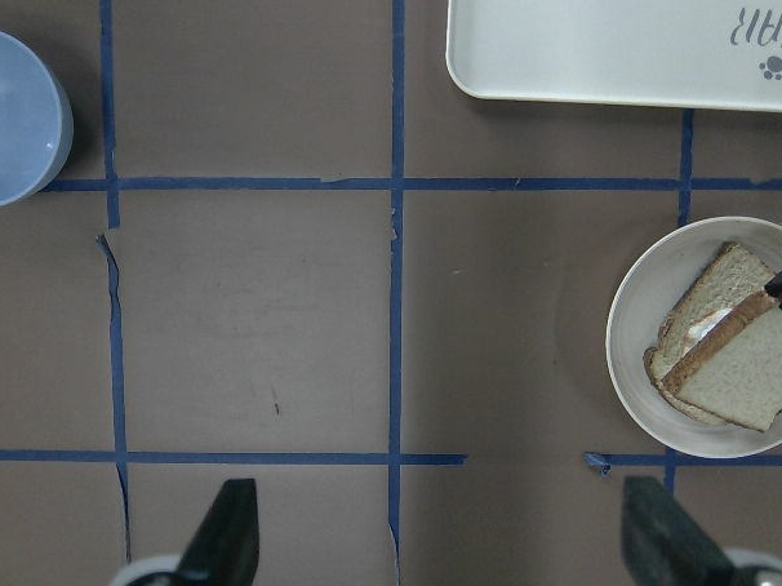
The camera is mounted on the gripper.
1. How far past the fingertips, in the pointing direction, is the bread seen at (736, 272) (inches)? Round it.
13 inches
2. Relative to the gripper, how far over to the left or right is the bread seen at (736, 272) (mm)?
right 270 millimetres
